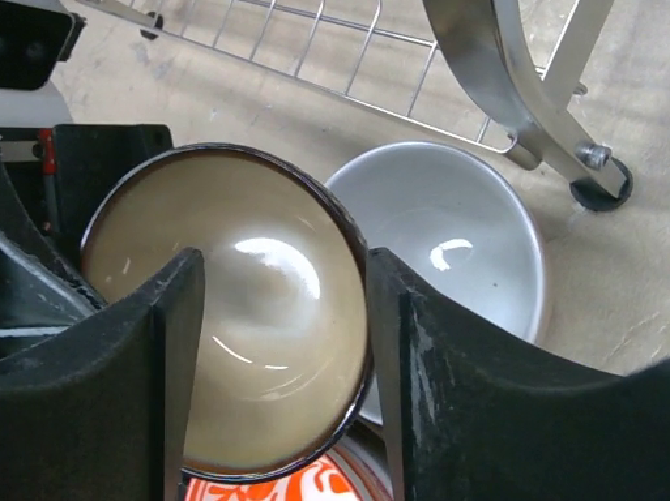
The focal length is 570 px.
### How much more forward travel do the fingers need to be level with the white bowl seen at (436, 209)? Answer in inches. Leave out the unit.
3.2

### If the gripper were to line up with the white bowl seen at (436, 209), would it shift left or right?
right

